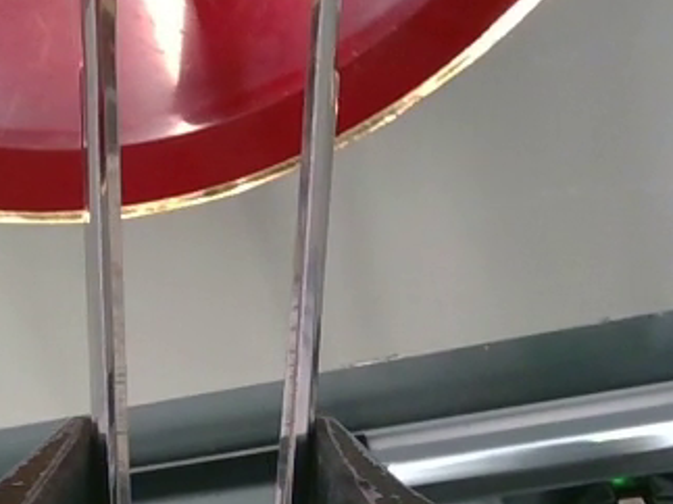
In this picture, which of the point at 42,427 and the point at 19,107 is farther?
the point at 42,427

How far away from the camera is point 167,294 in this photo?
0.241 metres

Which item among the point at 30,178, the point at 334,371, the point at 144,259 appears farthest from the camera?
the point at 334,371

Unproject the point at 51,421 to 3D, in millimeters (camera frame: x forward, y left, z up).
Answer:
(264, 97, -57)

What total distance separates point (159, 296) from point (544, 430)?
0.426 feet

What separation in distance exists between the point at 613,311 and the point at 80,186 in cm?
15.5

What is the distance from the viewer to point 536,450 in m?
0.267

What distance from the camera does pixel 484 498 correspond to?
0.268 metres

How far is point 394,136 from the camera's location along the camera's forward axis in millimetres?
222

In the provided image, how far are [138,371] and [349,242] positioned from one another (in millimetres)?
79

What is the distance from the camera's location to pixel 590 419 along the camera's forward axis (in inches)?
10.54

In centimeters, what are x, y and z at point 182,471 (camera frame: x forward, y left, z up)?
(27.8, 5.4, -7.7)

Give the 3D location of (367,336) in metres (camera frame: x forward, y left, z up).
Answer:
(0.250, -0.009, -0.026)

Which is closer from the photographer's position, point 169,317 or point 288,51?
point 288,51

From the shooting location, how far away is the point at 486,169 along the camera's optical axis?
0.747ft

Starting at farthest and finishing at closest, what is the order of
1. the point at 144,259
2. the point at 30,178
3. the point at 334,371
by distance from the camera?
the point at 334,371 → the point at 144,259 → the point at 30,178

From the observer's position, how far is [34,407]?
0.848 ft

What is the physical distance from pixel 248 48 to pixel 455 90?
2.11 inches

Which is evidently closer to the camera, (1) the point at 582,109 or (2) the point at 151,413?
(1) the point at 582,109

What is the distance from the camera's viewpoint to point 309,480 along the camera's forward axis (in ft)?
0.441

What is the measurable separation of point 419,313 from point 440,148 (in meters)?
0.050

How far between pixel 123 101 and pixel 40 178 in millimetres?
29

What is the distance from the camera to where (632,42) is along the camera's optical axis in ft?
0.704
